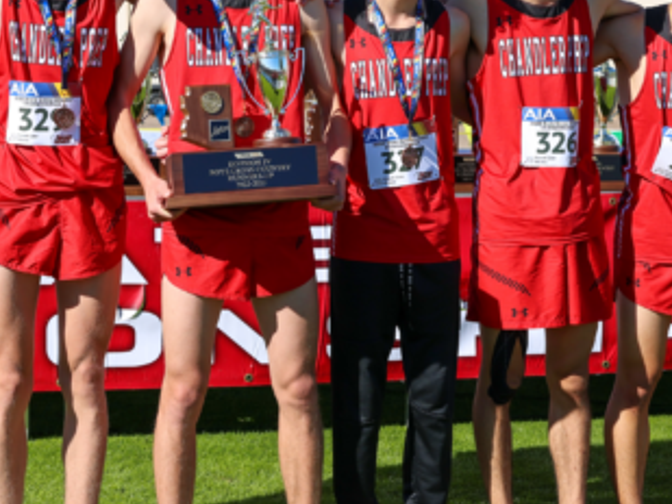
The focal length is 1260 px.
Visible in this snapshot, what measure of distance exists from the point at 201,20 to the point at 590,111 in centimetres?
117

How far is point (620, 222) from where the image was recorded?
3.99m

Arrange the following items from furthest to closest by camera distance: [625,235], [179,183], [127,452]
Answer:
[127,452] > [625,235] > [179,183]

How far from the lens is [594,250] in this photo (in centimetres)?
375

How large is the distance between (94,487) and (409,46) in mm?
1495

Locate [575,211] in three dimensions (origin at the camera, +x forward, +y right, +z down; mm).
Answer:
(3682, 669, -115)

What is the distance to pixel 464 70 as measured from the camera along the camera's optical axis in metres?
3.74

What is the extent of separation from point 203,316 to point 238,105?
1.89ft

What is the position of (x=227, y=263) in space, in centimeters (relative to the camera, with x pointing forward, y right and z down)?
(336, -29, 3)

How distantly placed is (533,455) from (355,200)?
81.6 inches

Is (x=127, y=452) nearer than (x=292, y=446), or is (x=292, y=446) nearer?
(x=292, y=446)

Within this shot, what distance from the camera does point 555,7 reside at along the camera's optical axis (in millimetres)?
3669

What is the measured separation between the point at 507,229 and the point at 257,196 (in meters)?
0.84

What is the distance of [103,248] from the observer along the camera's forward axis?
329 centimetres

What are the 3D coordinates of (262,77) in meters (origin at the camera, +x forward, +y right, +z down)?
(3.34, -0.20, -0.46)

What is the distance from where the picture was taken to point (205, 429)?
18.4ft

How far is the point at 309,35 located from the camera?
3445 millimetres

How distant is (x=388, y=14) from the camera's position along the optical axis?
11.6 ft

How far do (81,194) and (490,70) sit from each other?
1.22 m

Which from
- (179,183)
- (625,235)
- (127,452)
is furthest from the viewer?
(127,452)

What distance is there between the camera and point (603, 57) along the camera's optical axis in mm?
3938

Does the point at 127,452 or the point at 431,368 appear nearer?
the point at 431,368
